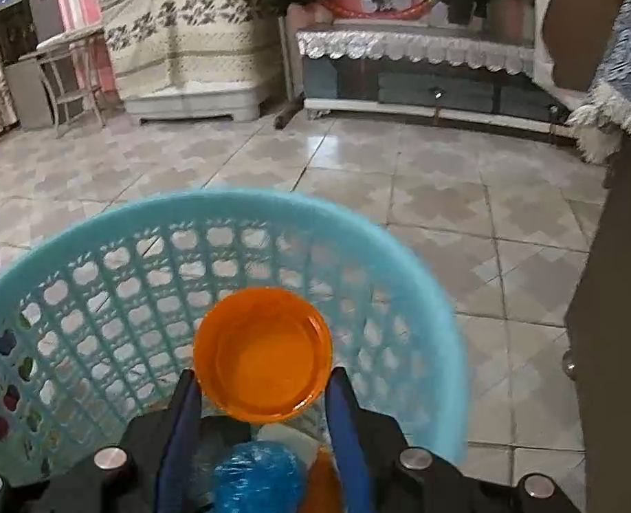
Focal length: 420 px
Query: Which one is closer up, the surface at column 296, row 47 or the surface at column 244, row 373?
Result: surface at column 244, row 373
Query: Could you estimate how far the surface at column 461, row 417 is from the camera? [mm] Number only.
Result: 127
Query: As seen in the photo, which lies farther from the camera: the surface at column 386, row 447 or the surface at column 614, row 362?
Result: surface at column 614, row 362
